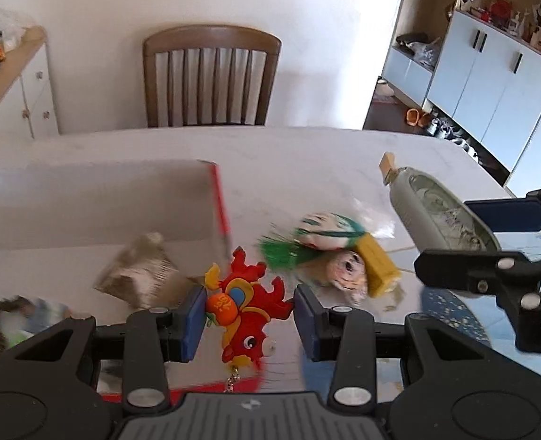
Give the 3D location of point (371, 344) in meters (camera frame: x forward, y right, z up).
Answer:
(0.084, 0.026, -0.032)

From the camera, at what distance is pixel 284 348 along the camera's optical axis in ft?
1.068

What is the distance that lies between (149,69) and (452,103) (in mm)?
2252

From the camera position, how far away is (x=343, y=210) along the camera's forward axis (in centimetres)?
48.8

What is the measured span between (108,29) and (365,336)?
3.876 feet

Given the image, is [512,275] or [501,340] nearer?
[512,275]

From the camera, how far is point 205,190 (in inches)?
13.75

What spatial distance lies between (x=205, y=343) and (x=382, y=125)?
249.8 centimetres

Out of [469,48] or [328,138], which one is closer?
[328,138]

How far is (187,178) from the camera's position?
13.22 inches

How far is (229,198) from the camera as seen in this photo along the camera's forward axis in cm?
46.6

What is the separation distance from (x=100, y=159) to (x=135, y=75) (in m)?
0.744

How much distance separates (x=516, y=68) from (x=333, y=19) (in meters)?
1.474

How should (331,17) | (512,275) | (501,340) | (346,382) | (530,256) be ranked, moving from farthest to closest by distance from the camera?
(331,17)
(530,256)
(501,340)
(512,275)
(346,382)

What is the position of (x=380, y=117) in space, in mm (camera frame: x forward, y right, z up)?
(2587, 862, 789)

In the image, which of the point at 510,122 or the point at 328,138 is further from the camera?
the point at 510,122

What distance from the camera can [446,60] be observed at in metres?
2.249

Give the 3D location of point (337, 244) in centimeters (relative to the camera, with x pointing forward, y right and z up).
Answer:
(37.2, 7.1, -2.6)

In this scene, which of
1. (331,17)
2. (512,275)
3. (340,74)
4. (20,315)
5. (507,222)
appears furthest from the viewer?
(340,74)

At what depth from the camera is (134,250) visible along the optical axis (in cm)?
32.7

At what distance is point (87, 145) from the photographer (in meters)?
0.497

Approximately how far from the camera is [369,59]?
1.326 m

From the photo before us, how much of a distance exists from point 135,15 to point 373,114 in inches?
82.53
